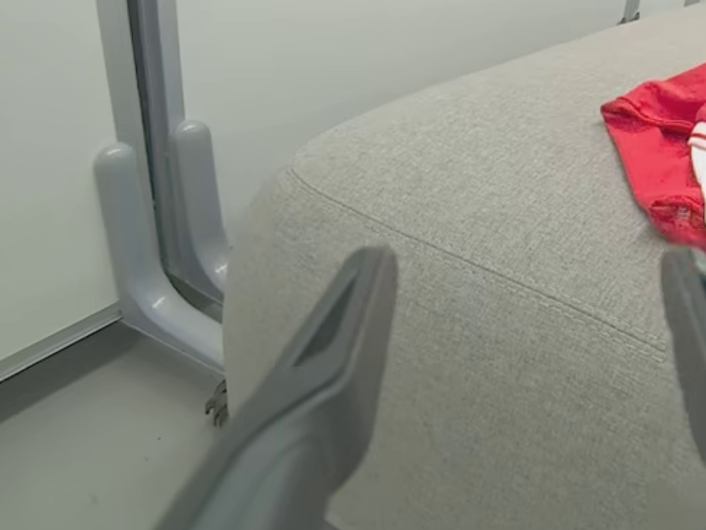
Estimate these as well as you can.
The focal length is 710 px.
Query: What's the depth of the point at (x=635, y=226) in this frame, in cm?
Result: It's 34.8 centimeters away.
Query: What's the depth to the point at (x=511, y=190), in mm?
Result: Somewhere near 391 millimeters.
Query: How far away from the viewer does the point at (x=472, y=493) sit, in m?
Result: Somewhere near 0.383 meters.
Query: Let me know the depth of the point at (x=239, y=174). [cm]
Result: It's 83.6 centimeters away.
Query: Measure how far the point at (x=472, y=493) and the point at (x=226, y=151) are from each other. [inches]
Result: My estimate is 20.9 inches.
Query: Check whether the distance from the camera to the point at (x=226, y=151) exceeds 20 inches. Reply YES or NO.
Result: YES
